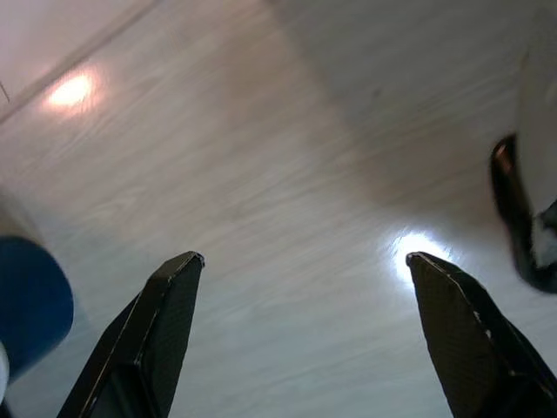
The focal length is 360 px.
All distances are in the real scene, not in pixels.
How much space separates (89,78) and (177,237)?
26.8 centimetres

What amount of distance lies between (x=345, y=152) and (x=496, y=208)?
0.21 m

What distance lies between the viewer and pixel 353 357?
525mm

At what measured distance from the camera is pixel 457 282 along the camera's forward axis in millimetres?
84

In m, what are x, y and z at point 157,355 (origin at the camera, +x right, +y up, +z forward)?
(-0.025, -0.030, 0.072)

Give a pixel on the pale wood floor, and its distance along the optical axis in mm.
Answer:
[261, 173], 505 mm

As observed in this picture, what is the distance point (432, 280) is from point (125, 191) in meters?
0.53

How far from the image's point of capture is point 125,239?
55.1cm

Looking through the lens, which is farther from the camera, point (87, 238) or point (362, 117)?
point (87, 238)

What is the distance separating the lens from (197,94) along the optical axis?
50.3 cm

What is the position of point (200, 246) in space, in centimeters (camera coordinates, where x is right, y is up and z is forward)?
(-12.1, -5.9, 53.1)

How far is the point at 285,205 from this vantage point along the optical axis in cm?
50.4

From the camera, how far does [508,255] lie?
1.531ft

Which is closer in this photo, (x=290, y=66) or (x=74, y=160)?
(x=290, y=66)

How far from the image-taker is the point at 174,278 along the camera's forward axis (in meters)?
0.09

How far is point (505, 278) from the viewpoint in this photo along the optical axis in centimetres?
47.2

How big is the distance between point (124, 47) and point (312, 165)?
31.8cm
